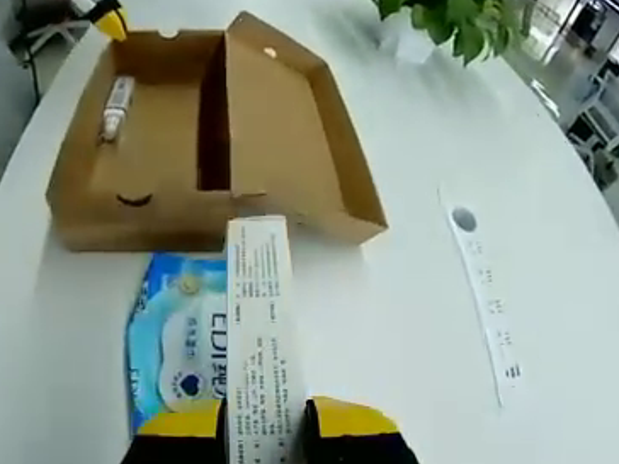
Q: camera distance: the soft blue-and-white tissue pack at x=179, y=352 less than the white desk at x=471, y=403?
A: yes
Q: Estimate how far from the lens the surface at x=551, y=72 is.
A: 4.020 meters
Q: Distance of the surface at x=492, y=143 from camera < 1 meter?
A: yes
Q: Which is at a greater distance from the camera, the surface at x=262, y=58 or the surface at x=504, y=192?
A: the surface at x=504, y=192
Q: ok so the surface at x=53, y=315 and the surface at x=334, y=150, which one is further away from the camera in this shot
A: the surface at x=334, y=150
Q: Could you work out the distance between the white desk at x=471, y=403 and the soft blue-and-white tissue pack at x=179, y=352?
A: 0.292 meters
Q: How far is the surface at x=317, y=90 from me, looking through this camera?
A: 0.486 meters
